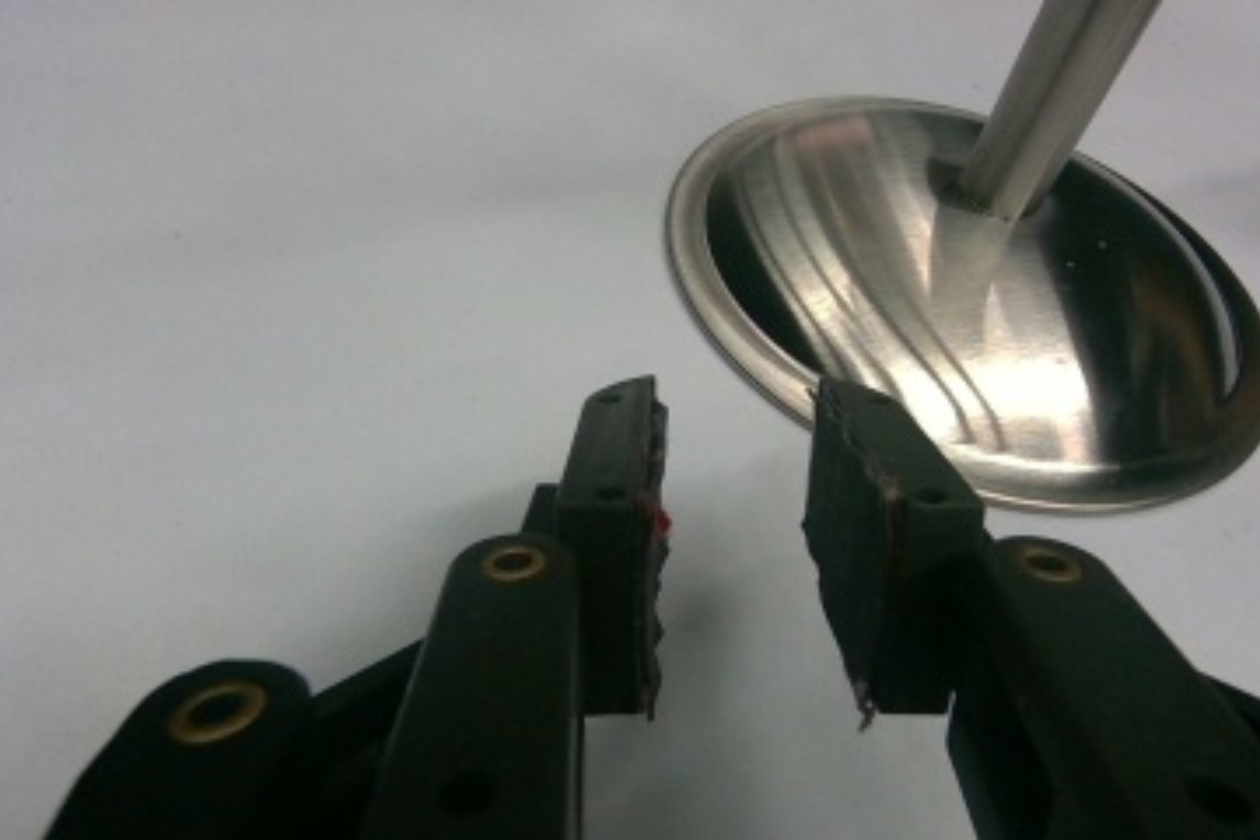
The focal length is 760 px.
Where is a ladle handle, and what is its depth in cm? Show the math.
Location: (1027, 103)
Edges: (1012, 72), (1091, 117)
Apparent size = √((1091 - 1012)² + (117 - 72)²) = 91 px
Actual size ≈ 1.8 cm
Depth = focal length × actual size / apparent size = 760 × 1.8 / 91 = 15.0 cm
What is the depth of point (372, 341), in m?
0.15
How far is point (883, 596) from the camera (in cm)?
7.5
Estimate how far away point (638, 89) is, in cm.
22.6
